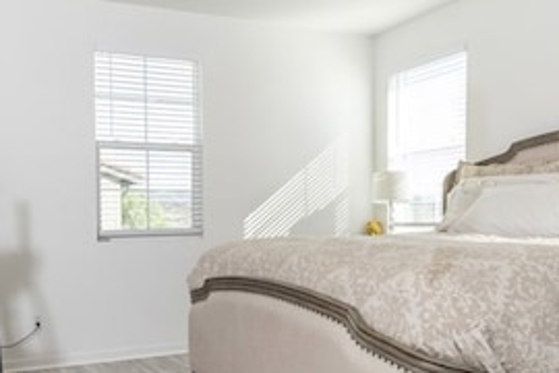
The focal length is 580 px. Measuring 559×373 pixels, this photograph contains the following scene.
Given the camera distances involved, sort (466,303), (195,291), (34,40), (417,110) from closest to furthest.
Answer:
1. (466,303)
2. (195,291)
3. (34,40)
4. (417,110)

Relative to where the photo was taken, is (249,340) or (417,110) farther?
(417,110)

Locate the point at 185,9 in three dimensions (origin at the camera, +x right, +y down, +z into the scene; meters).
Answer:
(-0.74, -1.31, 4.42)

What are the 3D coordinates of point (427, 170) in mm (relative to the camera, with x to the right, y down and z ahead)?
(1128, -95, 4821)

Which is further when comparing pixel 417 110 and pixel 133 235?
pixel 417 110

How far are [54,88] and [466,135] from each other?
296 cm

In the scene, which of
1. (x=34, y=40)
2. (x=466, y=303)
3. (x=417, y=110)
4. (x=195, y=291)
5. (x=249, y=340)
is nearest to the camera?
(x=466, y=303)

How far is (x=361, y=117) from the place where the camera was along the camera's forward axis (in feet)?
17.4

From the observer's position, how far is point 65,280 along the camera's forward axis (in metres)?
3.86

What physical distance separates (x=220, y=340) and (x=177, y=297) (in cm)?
173

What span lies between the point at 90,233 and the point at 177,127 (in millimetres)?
1058

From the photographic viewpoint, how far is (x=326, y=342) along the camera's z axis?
1956 mm

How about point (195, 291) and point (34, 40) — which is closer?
point (195, 291)

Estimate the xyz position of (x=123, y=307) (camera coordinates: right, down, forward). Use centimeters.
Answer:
(-117, 90, 408)

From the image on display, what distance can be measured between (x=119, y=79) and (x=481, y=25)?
2573 millimetres

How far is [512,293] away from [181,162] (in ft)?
10.3

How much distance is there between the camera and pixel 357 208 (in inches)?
206

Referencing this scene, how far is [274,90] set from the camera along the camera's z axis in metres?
4.85

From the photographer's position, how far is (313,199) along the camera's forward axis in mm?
4995

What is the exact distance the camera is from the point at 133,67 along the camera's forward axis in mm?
4251

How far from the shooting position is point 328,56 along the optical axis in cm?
515

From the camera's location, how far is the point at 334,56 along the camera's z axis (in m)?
5.18

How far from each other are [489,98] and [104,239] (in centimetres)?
286
